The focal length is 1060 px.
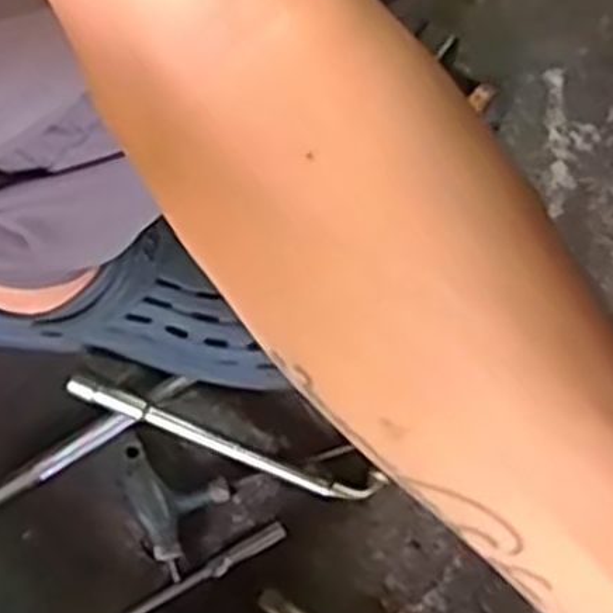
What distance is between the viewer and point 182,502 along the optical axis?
595 millimetres

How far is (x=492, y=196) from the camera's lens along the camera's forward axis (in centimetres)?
27.5

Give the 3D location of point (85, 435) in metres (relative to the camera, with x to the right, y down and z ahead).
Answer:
(-0.126, 0.074, 0.598)

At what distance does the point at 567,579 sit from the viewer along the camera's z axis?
10.85 inches

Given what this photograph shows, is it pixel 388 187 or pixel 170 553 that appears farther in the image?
pixel 170 553

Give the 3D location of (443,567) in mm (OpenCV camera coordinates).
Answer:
(78, 149, 611)

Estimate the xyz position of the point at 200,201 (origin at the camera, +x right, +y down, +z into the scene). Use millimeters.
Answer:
(-29, -29, 290)

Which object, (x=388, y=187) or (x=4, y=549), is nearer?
(x=388, y=187)

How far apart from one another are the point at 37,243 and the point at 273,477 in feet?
0.65

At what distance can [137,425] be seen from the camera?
0.61m

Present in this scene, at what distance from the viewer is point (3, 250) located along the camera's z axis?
521 millimetres

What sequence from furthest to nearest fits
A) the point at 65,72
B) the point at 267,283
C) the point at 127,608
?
the point at 127,608 → the point at 65,72 → the point at 267,283

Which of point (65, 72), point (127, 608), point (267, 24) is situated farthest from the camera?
point (127, 608)

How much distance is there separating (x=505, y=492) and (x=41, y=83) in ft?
0.77

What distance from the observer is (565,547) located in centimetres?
27.2

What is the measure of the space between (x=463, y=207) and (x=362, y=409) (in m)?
0.06

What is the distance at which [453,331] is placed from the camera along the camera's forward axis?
0.27 metres

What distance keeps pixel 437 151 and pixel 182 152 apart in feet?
0.22

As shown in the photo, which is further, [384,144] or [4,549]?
[4,549]

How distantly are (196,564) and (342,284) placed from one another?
0.36 metres

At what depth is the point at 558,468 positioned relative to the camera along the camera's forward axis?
10.58 inches

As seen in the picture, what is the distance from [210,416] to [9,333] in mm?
127

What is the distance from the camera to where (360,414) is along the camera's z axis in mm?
289
